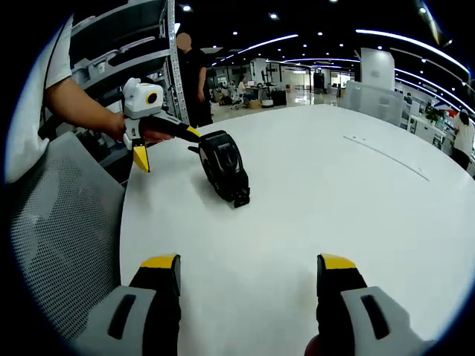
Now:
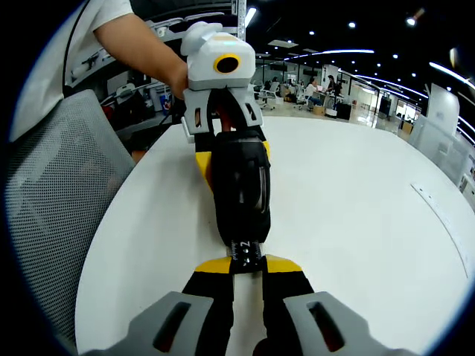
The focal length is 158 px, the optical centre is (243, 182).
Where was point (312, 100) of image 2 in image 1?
[246, 97]
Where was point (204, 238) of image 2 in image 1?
[210, 205]
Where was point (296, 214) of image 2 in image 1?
[261, 174]
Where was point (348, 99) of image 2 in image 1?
[281, 85]
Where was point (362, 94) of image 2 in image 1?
[294, 77]
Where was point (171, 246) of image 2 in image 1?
[190, 218]
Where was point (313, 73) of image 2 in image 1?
[242, 70]
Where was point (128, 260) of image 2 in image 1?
[162, 243]
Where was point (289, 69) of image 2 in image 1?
[219, 73]
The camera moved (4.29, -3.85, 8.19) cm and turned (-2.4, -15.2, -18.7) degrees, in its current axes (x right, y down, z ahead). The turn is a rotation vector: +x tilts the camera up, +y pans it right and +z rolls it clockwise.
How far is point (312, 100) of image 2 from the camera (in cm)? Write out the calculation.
In image 1: (246, 97)
Lens distortion: too large to triangulate
Depth ≈ 391.3 cm
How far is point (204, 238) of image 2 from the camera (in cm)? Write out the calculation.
In image 1: (210, 205)
Lens distortion: too large to triangulate
Depth ≈ 14.3 cm
